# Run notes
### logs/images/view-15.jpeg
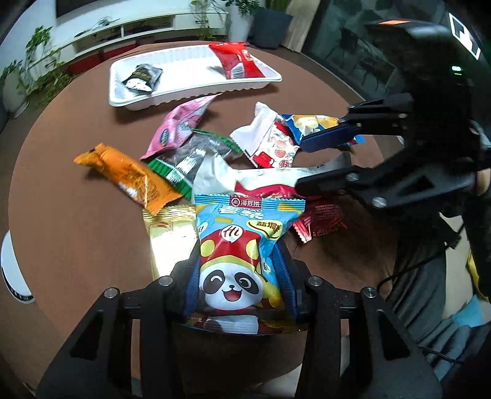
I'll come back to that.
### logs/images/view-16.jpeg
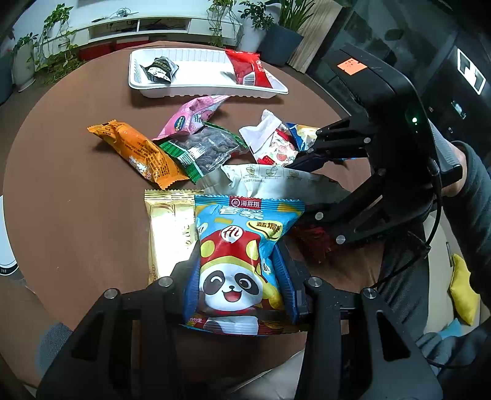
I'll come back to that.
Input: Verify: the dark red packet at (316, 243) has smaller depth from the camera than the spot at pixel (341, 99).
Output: Yes
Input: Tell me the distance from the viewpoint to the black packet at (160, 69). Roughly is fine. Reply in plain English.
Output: The camera is separated from the black packet at (160, 69) by 247 mm.
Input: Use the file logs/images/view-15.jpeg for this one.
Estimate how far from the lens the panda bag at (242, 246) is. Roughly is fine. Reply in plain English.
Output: The camera sees the panda bag at (242, 246) at a depth of 102 mm.
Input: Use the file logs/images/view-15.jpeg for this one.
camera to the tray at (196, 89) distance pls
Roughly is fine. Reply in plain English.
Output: Measured from the camera, the tray at (196, 89) is 272 mm away.
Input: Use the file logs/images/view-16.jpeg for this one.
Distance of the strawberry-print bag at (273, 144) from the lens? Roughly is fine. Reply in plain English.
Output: Measured from the camera, the strawberry-print bag at (273, 144) is 249 mm away.
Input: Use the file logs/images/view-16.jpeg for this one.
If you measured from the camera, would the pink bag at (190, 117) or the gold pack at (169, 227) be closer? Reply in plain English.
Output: Of the pink bag at (190, 117) and the gold pack at (169, 227), the shallower in depth is the gold pack.
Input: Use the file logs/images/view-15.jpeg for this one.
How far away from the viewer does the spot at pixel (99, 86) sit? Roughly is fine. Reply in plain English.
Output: From where the picture was taken, the spot at pixel (99, 86) is about 289 mm away.
